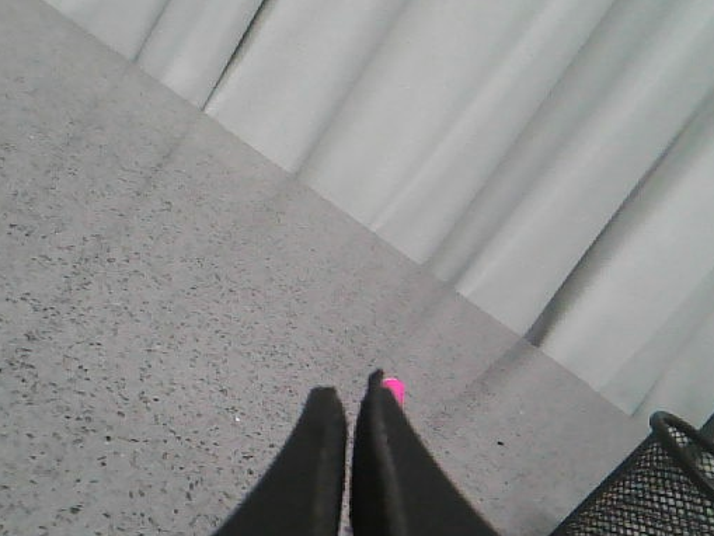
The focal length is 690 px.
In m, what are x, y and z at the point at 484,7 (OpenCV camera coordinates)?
(0.115, -0.234, 0.617)

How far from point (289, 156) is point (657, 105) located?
0.343 m

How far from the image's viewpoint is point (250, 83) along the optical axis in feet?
2.051

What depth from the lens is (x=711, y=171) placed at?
2.196ft

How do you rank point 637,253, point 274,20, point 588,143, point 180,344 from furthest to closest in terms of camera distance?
point 637,253
point 588,143
point 274,20
point 180,344

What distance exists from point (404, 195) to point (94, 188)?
35.2 centimetres

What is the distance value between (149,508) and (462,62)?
515 mm

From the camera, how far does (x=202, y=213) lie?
438 millimetres

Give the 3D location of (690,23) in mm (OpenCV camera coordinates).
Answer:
(292, -214, 603)

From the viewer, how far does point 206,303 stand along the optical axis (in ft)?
1.134

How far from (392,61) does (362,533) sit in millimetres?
595

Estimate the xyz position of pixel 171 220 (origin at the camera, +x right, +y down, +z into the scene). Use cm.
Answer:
(-10.7, -2.7, 40.0)

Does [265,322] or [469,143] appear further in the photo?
[469,143]

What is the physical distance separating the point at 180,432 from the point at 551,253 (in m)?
0.519

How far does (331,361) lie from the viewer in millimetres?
385

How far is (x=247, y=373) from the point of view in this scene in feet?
1.043

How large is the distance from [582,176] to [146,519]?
0.544m

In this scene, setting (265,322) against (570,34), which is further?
(570,34)

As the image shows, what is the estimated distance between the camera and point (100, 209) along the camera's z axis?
356 millimetres

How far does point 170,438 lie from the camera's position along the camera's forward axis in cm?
25.1

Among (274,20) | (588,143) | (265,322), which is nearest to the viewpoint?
(265,322)

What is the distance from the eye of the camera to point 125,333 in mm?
284

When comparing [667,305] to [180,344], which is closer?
[180,344]
